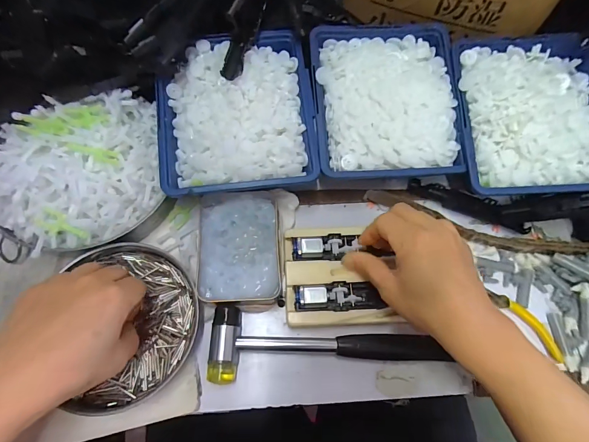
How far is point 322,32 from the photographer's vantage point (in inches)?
13.88

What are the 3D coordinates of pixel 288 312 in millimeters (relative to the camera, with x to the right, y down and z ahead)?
(-5, 80, 299)

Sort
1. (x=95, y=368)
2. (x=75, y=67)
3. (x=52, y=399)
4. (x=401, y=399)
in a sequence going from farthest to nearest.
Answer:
(x=75, y=67), (x=401, y=399), (x=95, y=368), (x=52, y=399)

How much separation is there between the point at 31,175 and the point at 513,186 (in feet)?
1.36

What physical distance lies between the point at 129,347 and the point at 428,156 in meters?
0.30

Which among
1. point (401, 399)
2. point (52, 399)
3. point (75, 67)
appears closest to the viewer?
point (52, 399)

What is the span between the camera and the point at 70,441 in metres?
0.27

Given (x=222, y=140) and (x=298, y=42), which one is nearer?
(x=222, y=140)

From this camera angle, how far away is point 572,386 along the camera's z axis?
0.24m

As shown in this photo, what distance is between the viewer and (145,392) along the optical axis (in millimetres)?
279

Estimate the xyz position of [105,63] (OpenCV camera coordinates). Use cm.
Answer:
(-18.6, -15.5, 33.8)

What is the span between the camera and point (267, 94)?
0.32 meters

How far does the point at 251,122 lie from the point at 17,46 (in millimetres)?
226

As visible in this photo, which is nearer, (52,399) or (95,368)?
(52,399)

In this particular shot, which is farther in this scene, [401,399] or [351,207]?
[351,207]

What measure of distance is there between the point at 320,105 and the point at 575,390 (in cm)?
30.4

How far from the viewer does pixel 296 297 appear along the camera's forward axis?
30.0cm

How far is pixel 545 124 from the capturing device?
1.024 feet

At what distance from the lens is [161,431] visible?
388mm

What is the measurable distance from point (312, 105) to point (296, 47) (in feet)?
0.21

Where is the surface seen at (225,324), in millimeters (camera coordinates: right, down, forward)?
(-60, 89, 295)

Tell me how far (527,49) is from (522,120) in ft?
0.28

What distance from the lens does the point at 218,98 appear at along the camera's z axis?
319 mm
